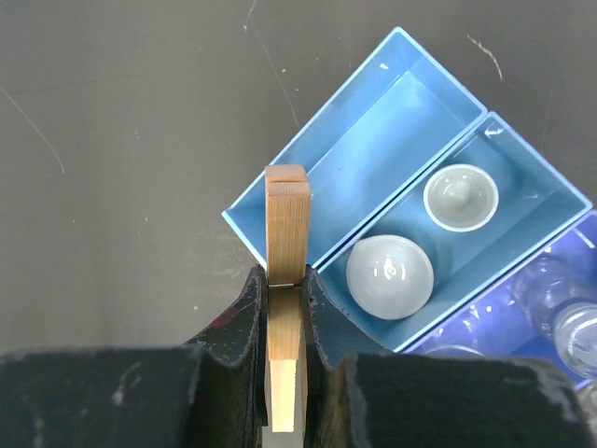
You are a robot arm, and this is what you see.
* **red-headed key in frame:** NO
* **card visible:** NO
* **blue compartment box position in the image:** (x=307, y=149)
* **true distance pixel (x=181, y=311) to pixel (x=348, y=178):** 22 centimeters
